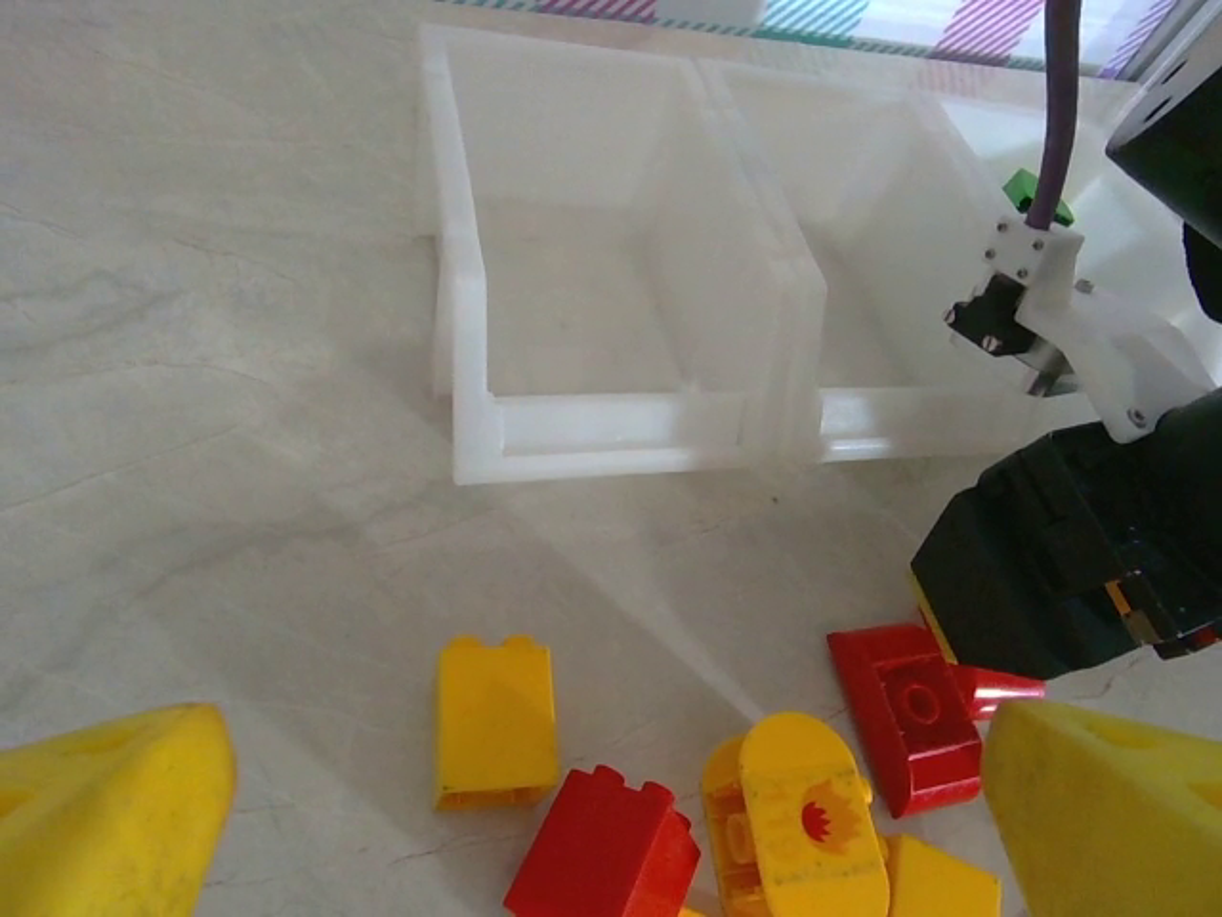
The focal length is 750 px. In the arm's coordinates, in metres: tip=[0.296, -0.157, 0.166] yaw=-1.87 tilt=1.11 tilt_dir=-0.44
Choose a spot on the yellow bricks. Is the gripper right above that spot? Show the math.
Yellow bricks: at (497, 717)
Going straight down, the gripper lands at: (461, 891)
Error right in the picture ≈ 0.002 m
Error up in the picture ≈ 0.039 m
Picture right, in the arm's axes = (cos(yaw), sin(yaw)) = (cos(-1.87), sin(-1.87)) = (-0.295, -0.956)
Picture up, in the arm's axes = (-sin(yaw), cos(yaw)) = (0.956, -0.295)
Move = error right × picture right + error up × picture up = 0.002 × (-0.295, -0.956) + 0.039 × (0.956, -0.295) = (0.037, -0.013) m
Goal = tip + move = (0.296, -0.157) + (0.037, -0.013) = (0.333, -0.170) m
Distance to move = √(0.037² + (-0.013)²) = 0.039 m
Lined up (within 0.02 m)? 0.039 ≥ 0.02, so no
